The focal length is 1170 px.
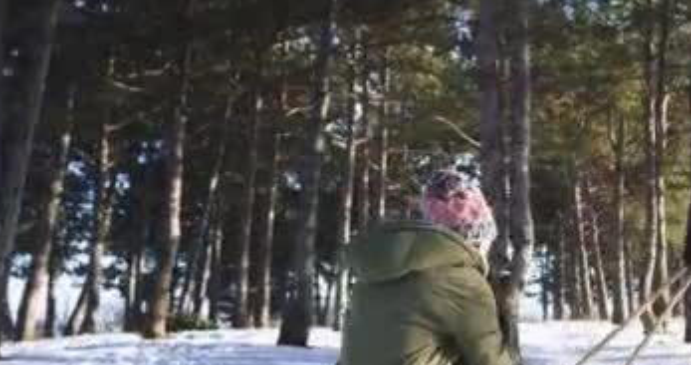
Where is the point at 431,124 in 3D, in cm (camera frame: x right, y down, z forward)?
(189, -127, 2566)

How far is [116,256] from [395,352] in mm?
35942

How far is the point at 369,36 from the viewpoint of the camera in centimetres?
2228

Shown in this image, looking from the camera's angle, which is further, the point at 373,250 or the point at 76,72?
the point at 76,72

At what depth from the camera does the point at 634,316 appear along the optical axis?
5.63 metres

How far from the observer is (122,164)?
31.2m

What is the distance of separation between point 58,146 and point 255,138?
359 cm

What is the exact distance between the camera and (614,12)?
1859 centimetres

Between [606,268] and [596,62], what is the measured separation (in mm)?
20998

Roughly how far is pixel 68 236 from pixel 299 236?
72.0 feet

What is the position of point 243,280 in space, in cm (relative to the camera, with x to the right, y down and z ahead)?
(-202, 195, 2341)

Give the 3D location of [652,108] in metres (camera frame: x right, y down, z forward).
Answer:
(5.17, -1.25, 19.42)

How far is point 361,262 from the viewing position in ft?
13.8

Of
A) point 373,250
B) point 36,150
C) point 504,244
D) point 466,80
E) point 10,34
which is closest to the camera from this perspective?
point 373,250

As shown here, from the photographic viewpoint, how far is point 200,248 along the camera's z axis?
78.8 feet

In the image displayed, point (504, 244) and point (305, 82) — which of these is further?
point (305, 82)

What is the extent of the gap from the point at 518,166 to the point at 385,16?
10.1 meters

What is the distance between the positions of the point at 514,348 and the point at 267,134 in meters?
18.2

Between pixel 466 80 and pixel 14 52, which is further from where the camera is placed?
pixel 466 80

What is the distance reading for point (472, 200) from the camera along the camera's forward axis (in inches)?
175

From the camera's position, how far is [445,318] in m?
4.21

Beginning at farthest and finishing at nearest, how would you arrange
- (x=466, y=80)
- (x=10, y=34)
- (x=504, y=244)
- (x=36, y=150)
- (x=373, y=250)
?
1. (x=36, y=150)
2. (x=466, y=80)
3. (x=10, y=34)
4. (x=504, y=244)
5. (x=373, y=250)

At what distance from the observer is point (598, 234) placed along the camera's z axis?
36.1 m
